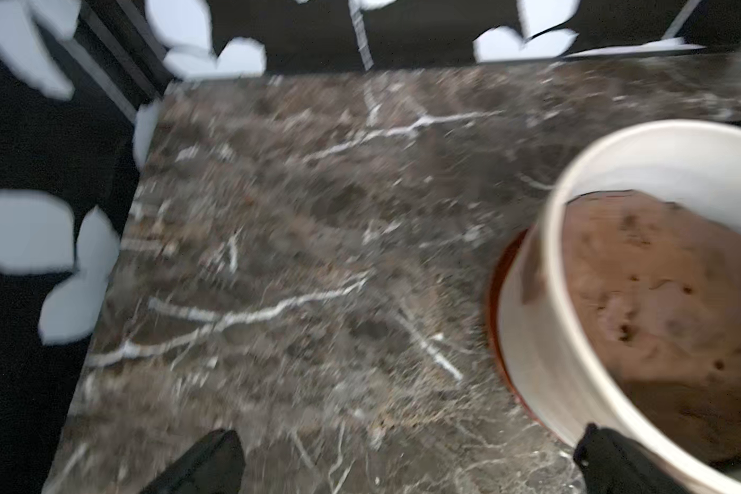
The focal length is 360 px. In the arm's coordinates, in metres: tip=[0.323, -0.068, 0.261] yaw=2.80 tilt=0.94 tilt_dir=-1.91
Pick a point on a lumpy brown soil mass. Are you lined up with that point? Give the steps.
Lumpy brown soil mass: at (697, 324)
Spot straight below the gripper: (414, 439)
Gap right in the image ≈ 0.191 m
Gap up in the image ≈ 0.065 m
Image right, in the arm's axes = (cos(yaw), sin(yaw)) = (cos(2.80), sin(2.80)) = (-0.942, 0.335)
Image up, in the arm's axes = (-sin(yaw), cos(yaw)) = (-0.335, -0.942)
Move = gap right × image right + gap up × image up = 0.191 × (-0.942, 0.335) + 0.065 × (-0.335, -0.942) = (-0.202, 0.003) m
Goal = tip + move = (0.323, -0.068) + (-0.202, 0.003) = (0.121, -0.065) m
Distance to move = √((-0.202)² + 0.003²) = 0.202 m
Lined up (within 0.02 m)? 0.202 ≥ 0.02, so no
